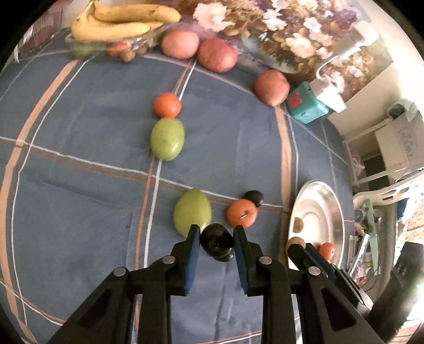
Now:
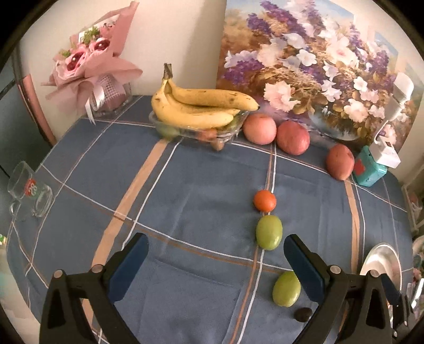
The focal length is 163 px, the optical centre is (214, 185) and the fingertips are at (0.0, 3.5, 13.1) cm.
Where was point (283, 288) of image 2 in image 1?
[186, 210]
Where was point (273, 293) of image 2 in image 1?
[175, 218]
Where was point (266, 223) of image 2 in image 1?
[162, 125]
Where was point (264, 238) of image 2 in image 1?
[158, 142]
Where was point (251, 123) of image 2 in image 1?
[170, 36]
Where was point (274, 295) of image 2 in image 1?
[176, 222]
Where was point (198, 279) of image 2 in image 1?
[86, 201]
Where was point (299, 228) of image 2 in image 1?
[210, 141]
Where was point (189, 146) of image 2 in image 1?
[98, 61]
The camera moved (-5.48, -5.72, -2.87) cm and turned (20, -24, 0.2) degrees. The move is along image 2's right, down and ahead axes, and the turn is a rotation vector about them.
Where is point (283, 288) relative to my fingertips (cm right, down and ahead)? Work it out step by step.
Same point in image 1: (186, 210)
Lens distortion: too large to triangulate
Depth by eye ≈ 16.7 cm
Right of the camera ≈ 8.9 cm
Down from the camera ≈ 13.3 cm
Offset = (right, down, depth) - fingertips = (8.9, 13.3, 16.7) - (0.0, 3.5, 13.1) = (8.9, 9.8, 3.6) cm
Between the fingers? no
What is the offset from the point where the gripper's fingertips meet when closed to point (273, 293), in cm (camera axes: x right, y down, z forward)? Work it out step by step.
Same point in image 1: (175, 218)
Lens distortion: too large to triangulate
Depth by eye ≈ 17.2 cm
Right of the camera ≈ 7.9 cm
Down from the camera ≈ 14.3 cm
Offset = (right, down, depth) - fingertips = (7.9, 14.3, 17.2) - (0.0, 3.5, 13.1) = (7.9, 10.8, 4.1) cm
Between the fingers? no
